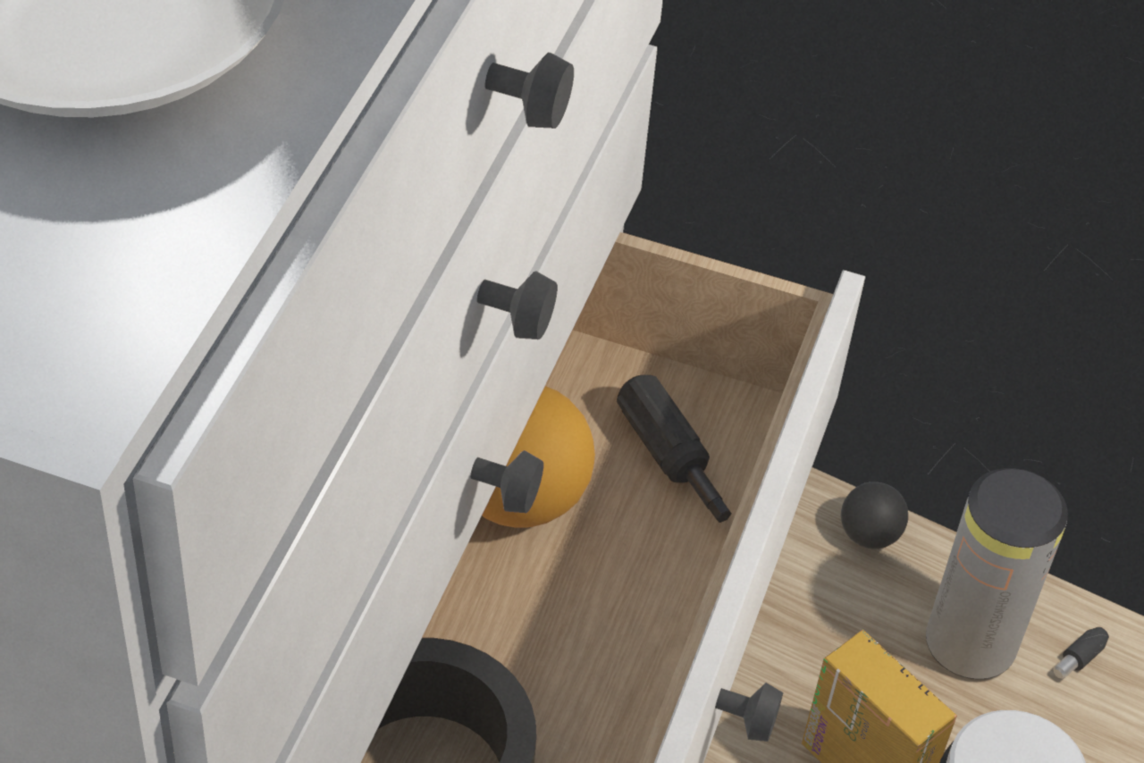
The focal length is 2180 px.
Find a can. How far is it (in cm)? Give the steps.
Position in the image: (996, 572)
Edge pixels: (948, 558), (1041, 589)
Span in pixels = sqrt((1041 - 948)^2 + (589 - 558)^2) = 98 px
Real span: about 5.2 cm
Distance from the camera = focal length * real span / span in pixels = 2180 * 5.2 / 98 = 115.7 cm
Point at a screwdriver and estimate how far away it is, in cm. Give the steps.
Position in the image: (669, 438)
Edge pixels: (658, 463), (698, 436)
Span in pixels = sqrt((698 - 658)^2 + (463 - 436)^2) = 48 px
Real span: about 2.5 cm
Distance from the camera = focal length * real span / span in pixels = 2180 * 2.5 / 48 = 113.5 cm
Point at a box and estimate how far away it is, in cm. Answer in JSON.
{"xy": [874, 709], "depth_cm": 112.6}
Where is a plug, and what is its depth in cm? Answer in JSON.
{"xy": [1081, 651], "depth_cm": 124.1}
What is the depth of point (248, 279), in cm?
63.7
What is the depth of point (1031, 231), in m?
2.64
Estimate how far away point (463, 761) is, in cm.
104.1
